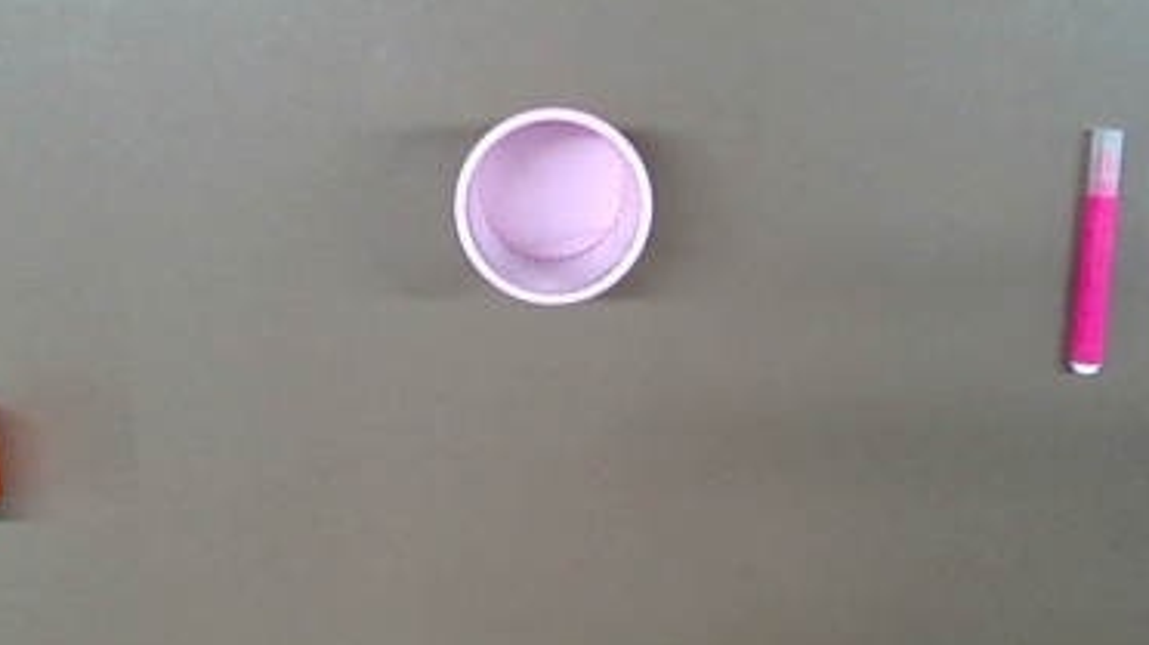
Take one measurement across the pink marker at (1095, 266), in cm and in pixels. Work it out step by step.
Actual span: about 13.2 cm
Edge pixels: (1086, 375), (1107, 129)
Apparent span = sqrt((1107 - 1086)^2 + (375 - 129)^2) = 247 px
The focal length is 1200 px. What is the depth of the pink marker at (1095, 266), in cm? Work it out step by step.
Depth = focal length * actual span / apparent span = 1200 * 13.2 / 247 = 64.1 cm
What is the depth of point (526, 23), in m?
0.62
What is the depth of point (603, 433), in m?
0.67
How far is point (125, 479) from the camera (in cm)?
67.9
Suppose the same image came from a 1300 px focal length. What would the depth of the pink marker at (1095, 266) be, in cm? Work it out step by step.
Depth = focal length * actual span / apparent span = 1300 * 13.2 / 247 = 69.5 cm
